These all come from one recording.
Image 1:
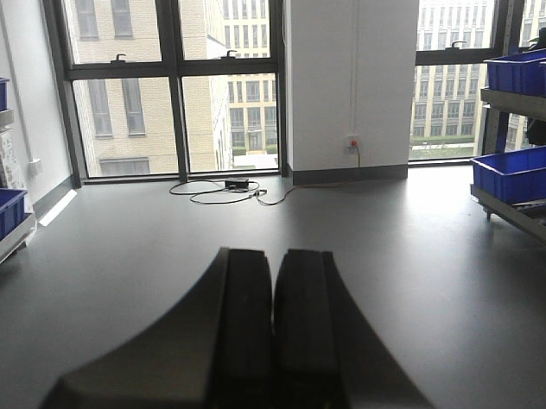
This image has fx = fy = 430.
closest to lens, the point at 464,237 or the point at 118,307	point at 118,307
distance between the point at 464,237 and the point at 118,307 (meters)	1.66
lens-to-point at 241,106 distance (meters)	3.19
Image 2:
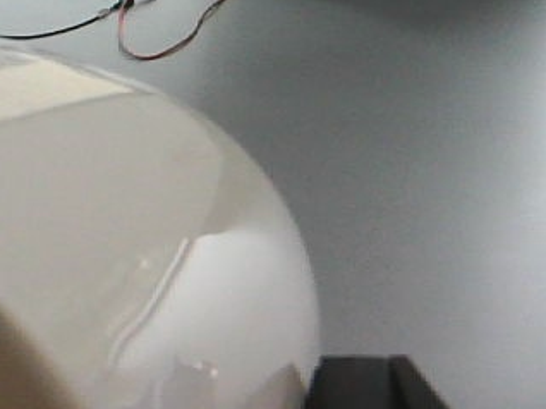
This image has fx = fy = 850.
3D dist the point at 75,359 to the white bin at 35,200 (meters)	0.02
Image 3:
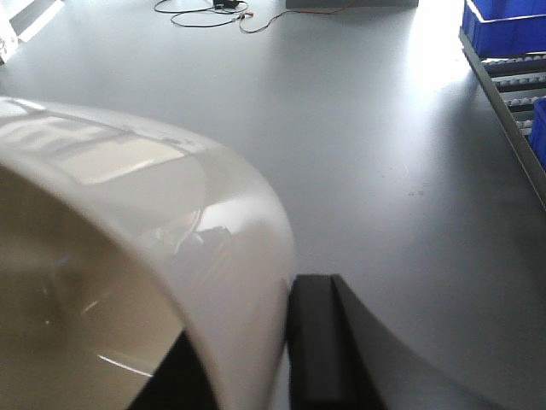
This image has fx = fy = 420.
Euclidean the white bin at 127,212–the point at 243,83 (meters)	2.13
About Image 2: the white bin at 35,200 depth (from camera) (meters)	0.10
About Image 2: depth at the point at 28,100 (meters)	0.11
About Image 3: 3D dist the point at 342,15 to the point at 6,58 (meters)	2.00
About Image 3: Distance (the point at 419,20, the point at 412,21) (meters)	0.06
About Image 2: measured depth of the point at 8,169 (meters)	0.10
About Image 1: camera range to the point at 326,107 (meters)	2.92
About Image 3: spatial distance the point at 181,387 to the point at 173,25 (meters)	2.89
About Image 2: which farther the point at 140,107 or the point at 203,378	point at 140,107
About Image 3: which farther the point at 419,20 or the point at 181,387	point at 419,20
